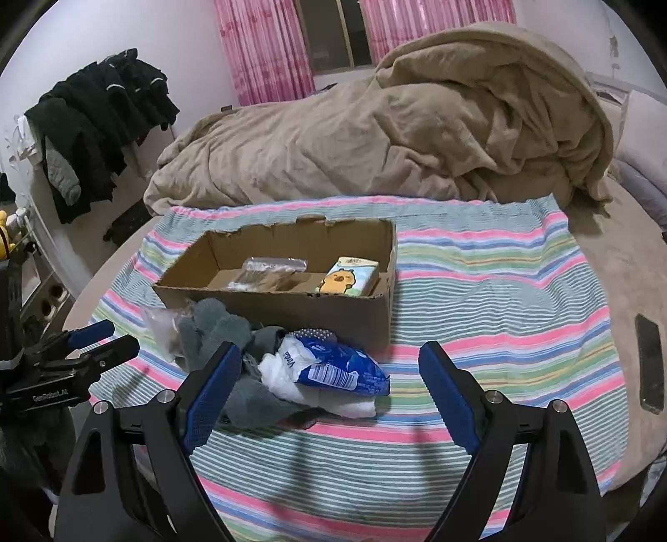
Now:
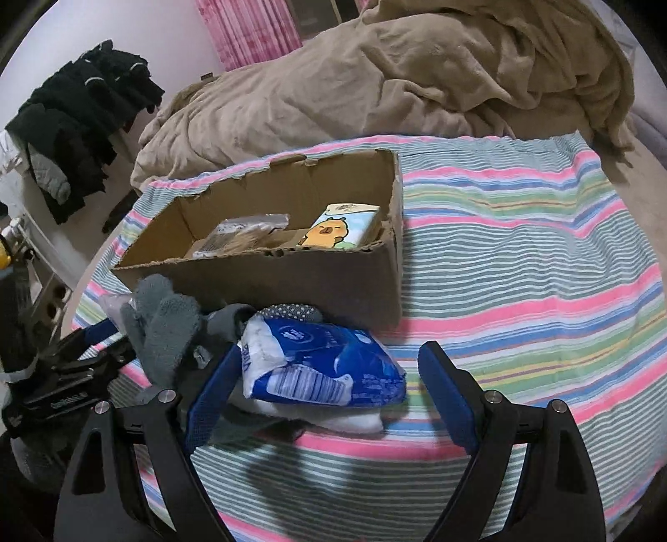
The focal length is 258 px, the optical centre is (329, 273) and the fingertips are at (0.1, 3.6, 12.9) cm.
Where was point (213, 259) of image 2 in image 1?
[256, 293]
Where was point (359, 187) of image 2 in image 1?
[365, 246]
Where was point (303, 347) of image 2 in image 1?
[327, 355]
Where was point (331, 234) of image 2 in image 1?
[342, 281]
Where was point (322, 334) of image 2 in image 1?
[337, 348]
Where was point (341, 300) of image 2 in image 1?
[349, 329]
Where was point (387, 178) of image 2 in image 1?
[386, 243]
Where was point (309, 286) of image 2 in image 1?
[328, 318]
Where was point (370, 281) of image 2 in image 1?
[371, 317]
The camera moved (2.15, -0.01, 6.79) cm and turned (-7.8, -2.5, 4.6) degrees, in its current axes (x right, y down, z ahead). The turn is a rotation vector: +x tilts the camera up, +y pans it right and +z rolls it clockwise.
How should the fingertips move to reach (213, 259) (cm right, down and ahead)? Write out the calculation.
In image 1: (256, 293)
Lens distortion: too large to triangulate
Depth by eye ≈ 12.5 cm
Right of the camera ≈ -6.1 cm
Down from the camera ≈ -0.7 cm
From the fingertips = (right, down, depth) - fingertips = (-6.1, -0.7, 12.5) - (0.1, 3.6, 12.9) = (-6.2, -4.3, -0.4) cm
Between the fingers? no
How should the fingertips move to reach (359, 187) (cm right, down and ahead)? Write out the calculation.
In image 1: (365, 246)
Lens distortion: too large to triangulate
Depth by eye ≈ 20.5 cm
Right of the camera ≈ 2.5 cm
Down from the camera ≈ -7.2 cm
From the fingertips = (right, down, depth) - fingertips = (2.5, -7.2, 20.5) - (0.1, 3.6, 12.9) = (2.4, -10.8, 7.6) cm
Between the fingers? no
